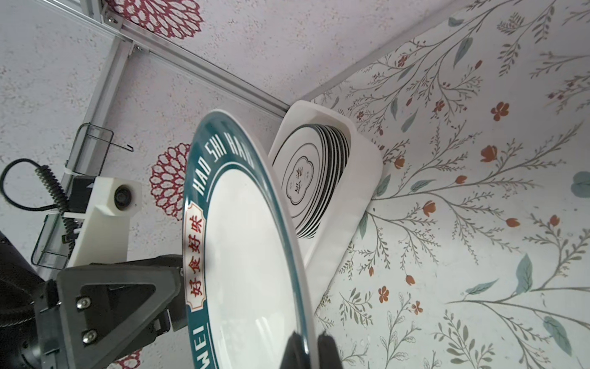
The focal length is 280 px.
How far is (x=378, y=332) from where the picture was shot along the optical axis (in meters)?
0.304

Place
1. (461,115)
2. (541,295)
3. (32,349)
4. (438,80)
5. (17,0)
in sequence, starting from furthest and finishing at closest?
(17,0)
(438,80)
(461,115)
(32,349)
(541,295)

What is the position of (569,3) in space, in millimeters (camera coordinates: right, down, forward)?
(232, -143, 226)

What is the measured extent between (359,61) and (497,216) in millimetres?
383

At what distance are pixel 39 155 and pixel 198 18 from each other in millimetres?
366

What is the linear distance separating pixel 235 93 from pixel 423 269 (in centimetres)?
58.9

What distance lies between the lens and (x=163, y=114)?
64.2cm

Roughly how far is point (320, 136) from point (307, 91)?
28.8cm

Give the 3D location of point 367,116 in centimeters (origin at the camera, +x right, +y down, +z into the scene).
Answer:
(11.3, -9.7, 42.8)

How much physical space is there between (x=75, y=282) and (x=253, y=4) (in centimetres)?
44.4

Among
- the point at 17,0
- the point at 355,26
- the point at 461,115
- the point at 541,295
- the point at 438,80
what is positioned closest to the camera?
the point at 541,295

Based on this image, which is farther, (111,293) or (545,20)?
(545,20)

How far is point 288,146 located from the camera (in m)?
0.506

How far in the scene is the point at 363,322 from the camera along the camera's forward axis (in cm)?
32.6

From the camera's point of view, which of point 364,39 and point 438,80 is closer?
point 438,80

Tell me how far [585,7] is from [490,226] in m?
0.181

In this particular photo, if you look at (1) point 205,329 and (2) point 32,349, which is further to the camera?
(2) point 32,349

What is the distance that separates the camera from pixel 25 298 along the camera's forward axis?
0.243 m

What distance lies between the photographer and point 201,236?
210mm

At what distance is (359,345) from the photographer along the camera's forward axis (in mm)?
322

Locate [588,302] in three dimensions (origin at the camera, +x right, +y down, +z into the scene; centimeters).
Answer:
(19.3, 7.3, 17.1)

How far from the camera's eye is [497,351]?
0.675 feet

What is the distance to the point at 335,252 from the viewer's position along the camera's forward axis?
0.362m
